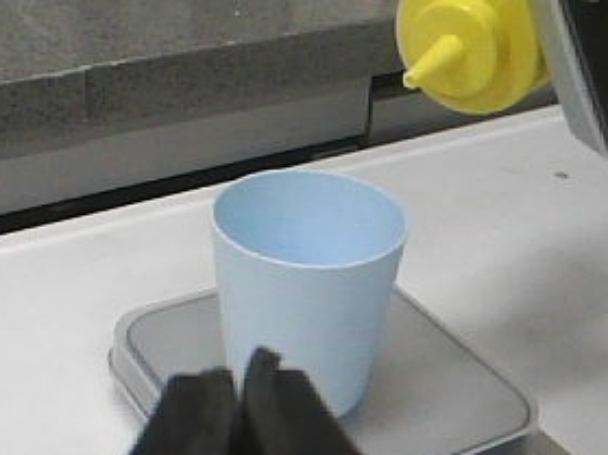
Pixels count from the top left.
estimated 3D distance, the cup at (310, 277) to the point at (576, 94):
10.8 cm
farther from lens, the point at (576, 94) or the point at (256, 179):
The point at (256, 179)
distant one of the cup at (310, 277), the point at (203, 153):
The point at (203, 153)
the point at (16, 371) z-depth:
50.6 cm
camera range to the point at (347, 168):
72.0 cm
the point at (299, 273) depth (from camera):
37.5 cm
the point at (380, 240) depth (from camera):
43.1 cm
